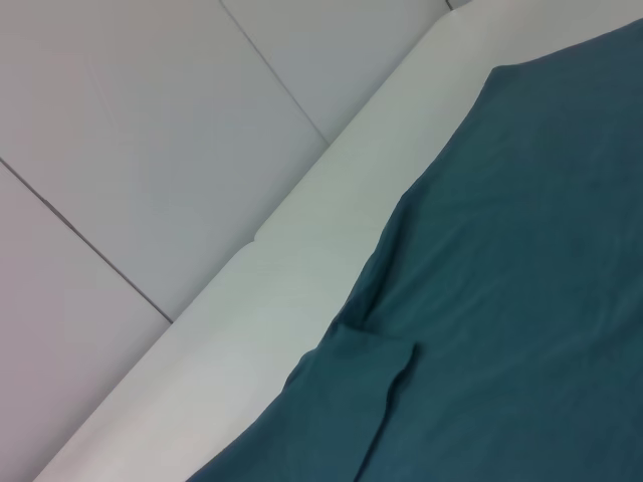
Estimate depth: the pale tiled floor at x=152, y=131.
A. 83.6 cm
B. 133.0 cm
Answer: A
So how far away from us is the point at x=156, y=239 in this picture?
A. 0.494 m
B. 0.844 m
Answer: B
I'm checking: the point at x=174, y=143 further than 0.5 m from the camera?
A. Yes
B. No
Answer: A
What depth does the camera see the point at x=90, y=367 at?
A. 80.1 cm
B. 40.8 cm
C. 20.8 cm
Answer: A
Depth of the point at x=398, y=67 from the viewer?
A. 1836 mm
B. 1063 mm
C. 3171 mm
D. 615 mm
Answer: B
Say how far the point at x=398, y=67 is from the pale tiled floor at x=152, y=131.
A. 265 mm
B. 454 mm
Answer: B
